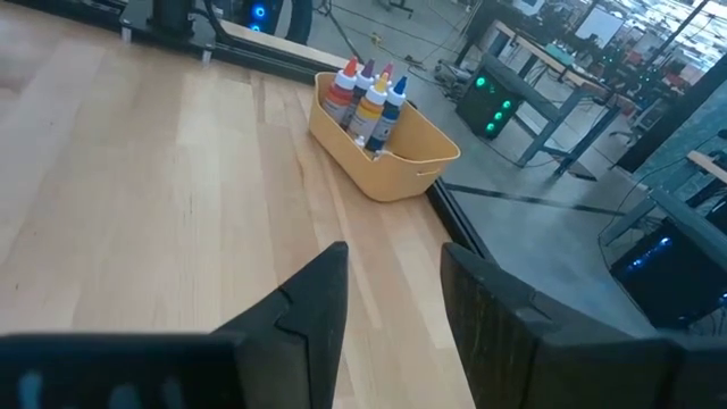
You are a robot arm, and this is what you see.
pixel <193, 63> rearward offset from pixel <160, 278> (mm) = 277
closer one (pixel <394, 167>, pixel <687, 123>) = pixel <394, 167>
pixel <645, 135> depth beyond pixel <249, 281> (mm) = 3288
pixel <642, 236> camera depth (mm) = 2442
